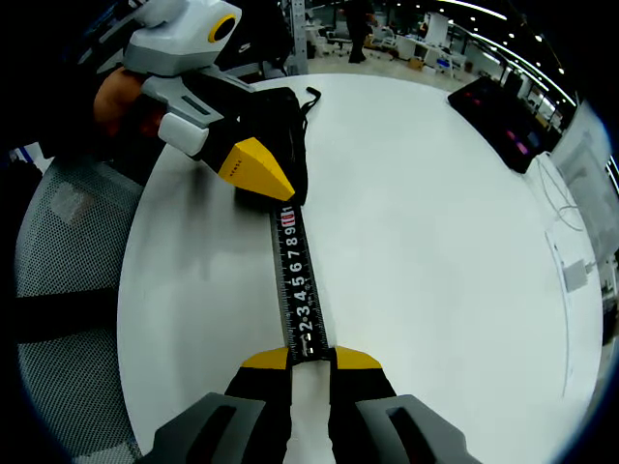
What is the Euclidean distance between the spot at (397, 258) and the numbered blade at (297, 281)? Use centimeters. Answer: Approximately 8.1 cm
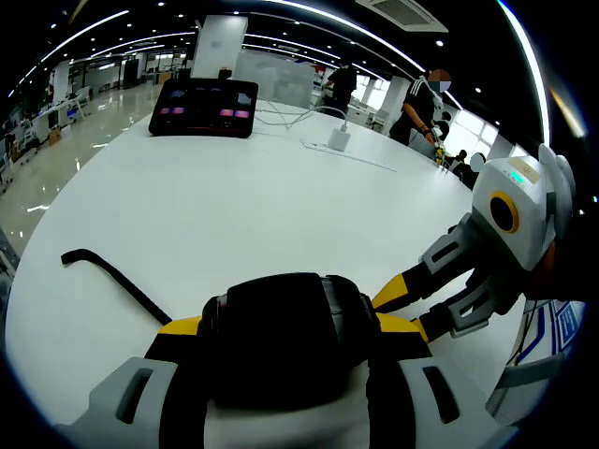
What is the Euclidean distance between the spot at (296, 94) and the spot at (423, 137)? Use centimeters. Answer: Approximately 98.4 cm
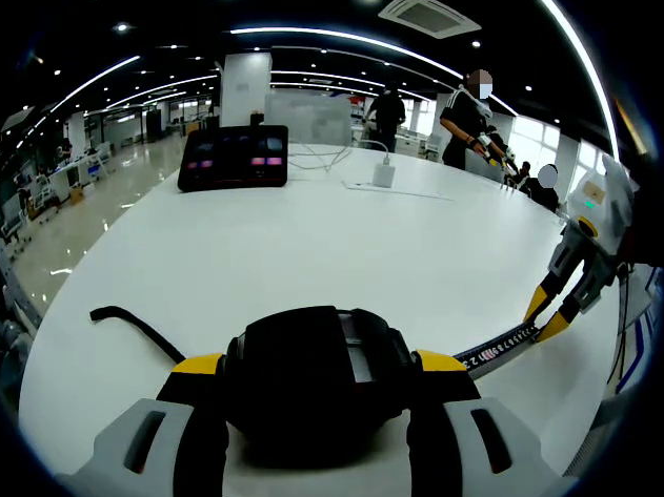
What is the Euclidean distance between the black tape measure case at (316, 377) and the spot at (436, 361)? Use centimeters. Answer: Approximately 5.9 cm
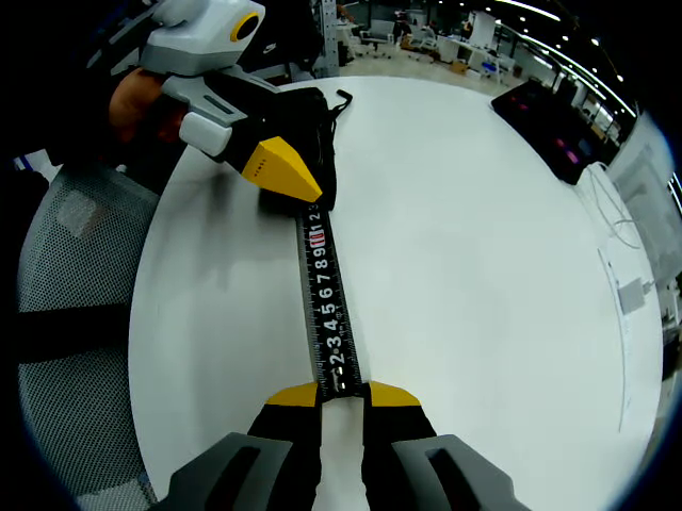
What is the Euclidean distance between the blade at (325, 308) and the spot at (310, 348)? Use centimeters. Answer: Approximately 3.2 cm
